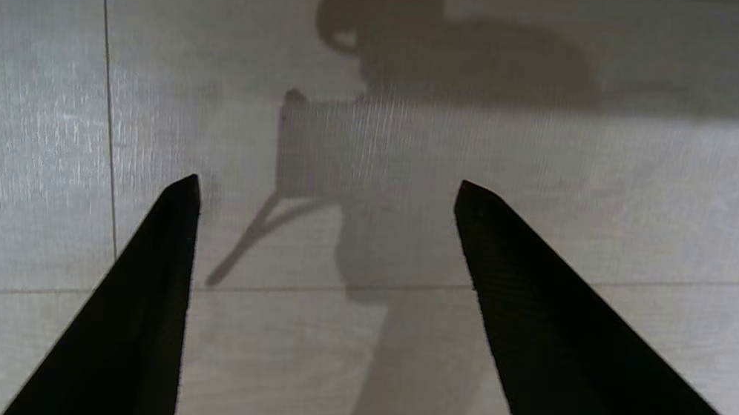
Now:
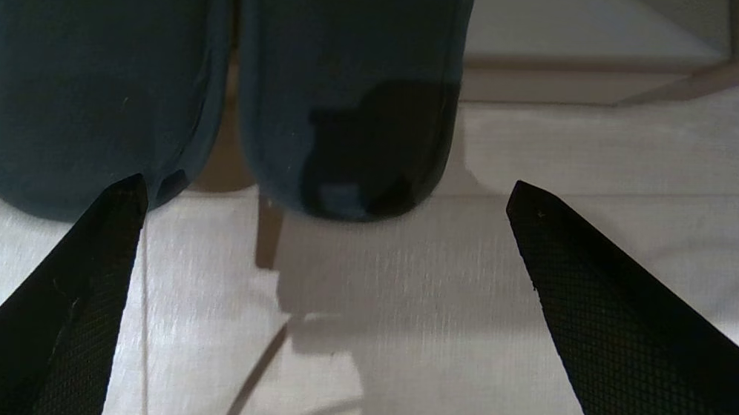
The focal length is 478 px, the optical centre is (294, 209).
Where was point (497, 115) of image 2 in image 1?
out of view
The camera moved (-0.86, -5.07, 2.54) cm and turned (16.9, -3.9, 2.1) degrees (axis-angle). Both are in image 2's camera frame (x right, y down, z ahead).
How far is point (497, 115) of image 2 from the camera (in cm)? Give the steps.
In image 1: out of view, so can't triangulate
Estimated depth ≈ 26.0 cm
